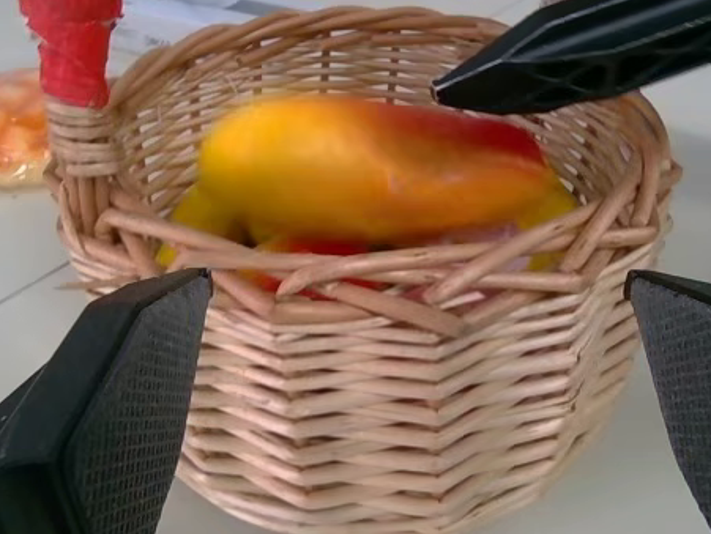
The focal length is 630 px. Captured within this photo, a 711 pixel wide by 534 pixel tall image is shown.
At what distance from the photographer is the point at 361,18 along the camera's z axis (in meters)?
0.266

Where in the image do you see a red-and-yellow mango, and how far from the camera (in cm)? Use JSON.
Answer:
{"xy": [363, 167], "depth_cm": 19.9}

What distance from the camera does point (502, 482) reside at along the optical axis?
0.175 metres

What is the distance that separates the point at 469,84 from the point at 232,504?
134 millimetres

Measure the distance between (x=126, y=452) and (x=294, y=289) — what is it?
0.065 meters

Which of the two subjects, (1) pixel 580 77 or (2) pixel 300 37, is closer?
(1) pixel 580 77

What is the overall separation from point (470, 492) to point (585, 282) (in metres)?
0.071

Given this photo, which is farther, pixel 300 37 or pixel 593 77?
pixel 300 37

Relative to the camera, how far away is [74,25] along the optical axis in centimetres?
13.1

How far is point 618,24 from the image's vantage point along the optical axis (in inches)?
4.94

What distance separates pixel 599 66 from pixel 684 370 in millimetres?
76

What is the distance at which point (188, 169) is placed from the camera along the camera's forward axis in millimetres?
271

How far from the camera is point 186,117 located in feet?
0.867

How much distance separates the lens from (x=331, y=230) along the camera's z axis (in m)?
0.214

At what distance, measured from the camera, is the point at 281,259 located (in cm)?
13.3

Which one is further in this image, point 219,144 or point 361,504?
point 219,144

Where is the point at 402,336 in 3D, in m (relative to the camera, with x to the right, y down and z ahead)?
(0.010, 0.015, 0.134)

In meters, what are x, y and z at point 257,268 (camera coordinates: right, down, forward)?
(-0.021, 0.000, 0.133)
